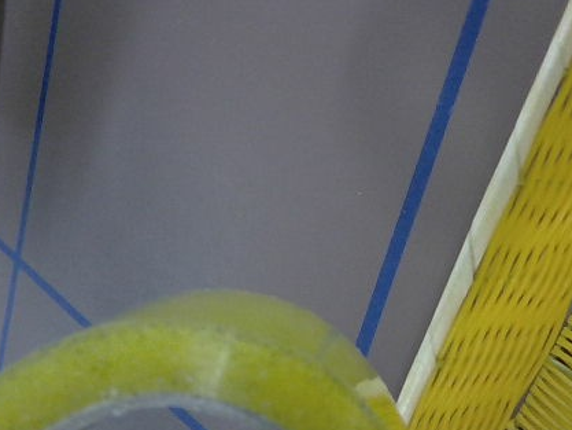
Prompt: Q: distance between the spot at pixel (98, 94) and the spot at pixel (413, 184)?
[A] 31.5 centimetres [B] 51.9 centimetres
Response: A

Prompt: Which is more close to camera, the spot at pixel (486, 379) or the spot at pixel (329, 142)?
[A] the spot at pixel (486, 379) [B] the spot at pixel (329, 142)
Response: A

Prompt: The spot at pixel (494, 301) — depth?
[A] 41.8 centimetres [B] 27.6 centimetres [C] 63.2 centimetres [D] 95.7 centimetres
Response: B

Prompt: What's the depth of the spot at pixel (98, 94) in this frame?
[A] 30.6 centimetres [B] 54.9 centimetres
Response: B

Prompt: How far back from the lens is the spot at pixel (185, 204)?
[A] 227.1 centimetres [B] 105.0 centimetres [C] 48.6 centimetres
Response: C

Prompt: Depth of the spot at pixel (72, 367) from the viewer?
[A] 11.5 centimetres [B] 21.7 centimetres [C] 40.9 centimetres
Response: A

